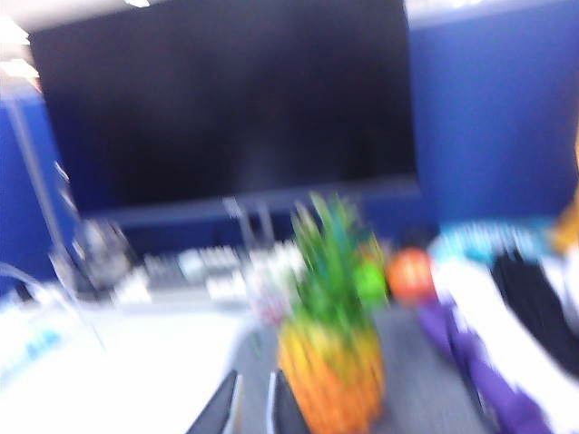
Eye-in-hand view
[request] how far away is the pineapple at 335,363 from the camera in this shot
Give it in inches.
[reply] I'd estimate 13.9 in.
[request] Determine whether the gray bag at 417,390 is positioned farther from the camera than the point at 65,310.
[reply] No.
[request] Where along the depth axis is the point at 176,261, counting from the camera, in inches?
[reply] 33.7 in or so.
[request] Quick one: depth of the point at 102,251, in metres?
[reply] About 0.853 m.
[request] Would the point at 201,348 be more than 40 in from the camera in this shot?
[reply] No.
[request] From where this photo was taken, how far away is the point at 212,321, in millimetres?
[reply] Around 692 mm.
